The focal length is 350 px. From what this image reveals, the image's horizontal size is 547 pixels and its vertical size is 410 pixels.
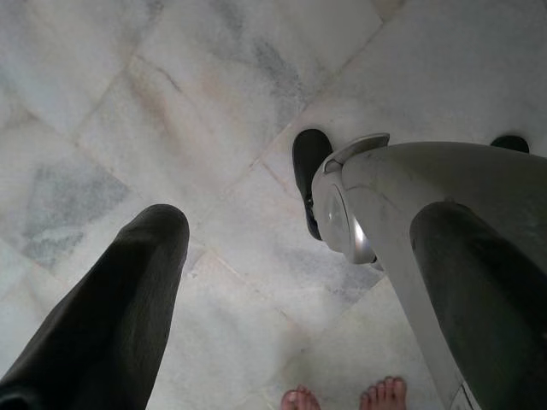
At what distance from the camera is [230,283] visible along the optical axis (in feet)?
2.07

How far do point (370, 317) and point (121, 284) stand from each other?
2.069 feet

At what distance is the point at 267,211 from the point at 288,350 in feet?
0.89

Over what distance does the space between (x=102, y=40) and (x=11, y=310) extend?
532 mm

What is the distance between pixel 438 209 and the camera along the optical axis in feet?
0.31

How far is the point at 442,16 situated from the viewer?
1.733 feet

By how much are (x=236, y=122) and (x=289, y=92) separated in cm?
9.8

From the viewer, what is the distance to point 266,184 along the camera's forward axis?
23.32 inches

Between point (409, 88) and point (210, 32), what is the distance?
1.069 ft

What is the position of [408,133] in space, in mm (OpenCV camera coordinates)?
(213, -112, 564)

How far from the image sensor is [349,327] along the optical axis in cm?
63.7

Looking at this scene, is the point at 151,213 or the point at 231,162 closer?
the point at 151,213

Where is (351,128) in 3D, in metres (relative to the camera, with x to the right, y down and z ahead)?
(0.122, -0.121, 0.566)

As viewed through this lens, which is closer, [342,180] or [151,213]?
[151,213]

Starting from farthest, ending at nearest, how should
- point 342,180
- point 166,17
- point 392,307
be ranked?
1. point 392,307
2. point 166,17
3. point 342,180

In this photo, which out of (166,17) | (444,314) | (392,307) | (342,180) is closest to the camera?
(444,314)

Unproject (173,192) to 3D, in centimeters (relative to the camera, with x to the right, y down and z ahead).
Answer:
(-17.8, -1.8, 60.2)

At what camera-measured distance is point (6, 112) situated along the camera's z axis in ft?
1.93

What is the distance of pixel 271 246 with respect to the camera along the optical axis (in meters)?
0.61

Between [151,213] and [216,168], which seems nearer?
[151,213]

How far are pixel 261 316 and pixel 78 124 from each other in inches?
18.24

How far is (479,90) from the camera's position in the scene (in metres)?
0.55

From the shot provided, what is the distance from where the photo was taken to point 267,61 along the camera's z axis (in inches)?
21.66
